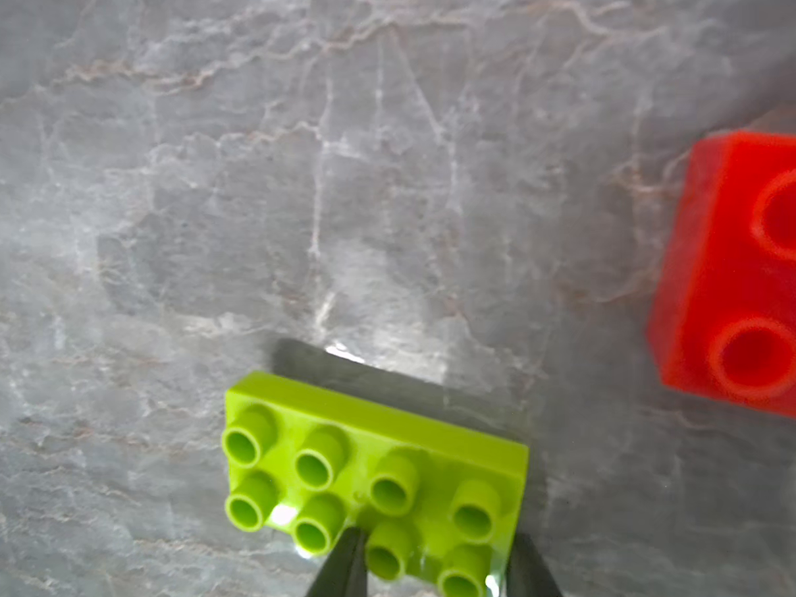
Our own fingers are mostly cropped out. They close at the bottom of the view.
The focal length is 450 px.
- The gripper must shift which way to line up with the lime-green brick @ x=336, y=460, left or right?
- left
